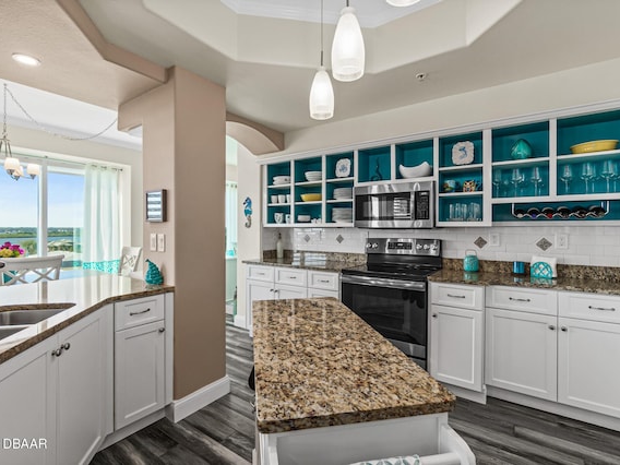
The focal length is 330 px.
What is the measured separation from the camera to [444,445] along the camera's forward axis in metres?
0.82

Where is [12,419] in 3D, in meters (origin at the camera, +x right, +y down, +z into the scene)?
(-1.09, 0.69, 1.21)

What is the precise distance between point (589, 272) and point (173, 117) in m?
3.41

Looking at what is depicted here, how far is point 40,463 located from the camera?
136cm

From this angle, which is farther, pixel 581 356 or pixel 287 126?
pixel 287 126

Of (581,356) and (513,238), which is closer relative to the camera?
(581,356)

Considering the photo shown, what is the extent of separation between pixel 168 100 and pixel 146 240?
1063 millimetres

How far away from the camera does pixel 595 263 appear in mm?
2623

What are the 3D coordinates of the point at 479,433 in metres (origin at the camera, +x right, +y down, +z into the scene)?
(1.11, 1.32, 2.18)

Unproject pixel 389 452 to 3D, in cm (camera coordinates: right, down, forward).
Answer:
(20, 56, 84)

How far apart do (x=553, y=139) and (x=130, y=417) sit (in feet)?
11.8

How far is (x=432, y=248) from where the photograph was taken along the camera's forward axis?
10.9 feet

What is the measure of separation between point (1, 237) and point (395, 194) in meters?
5.33

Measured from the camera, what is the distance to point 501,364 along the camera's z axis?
2516 mm

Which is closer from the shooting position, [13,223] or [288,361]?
[288,361]

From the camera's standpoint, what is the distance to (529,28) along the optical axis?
79.8 inches

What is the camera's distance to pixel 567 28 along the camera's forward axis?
6.68 feet

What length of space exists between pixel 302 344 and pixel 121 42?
2.19m

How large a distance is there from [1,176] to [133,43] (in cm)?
407

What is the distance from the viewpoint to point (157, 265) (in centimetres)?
248

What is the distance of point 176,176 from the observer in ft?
7.80

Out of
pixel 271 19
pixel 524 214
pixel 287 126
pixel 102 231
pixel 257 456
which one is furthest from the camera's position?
pixel 102 231

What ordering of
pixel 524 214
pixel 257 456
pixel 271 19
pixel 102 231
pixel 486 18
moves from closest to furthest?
pixel 257 456
pixel 486 18
pixel 271 19
pixel 524 214
pixel 102 231
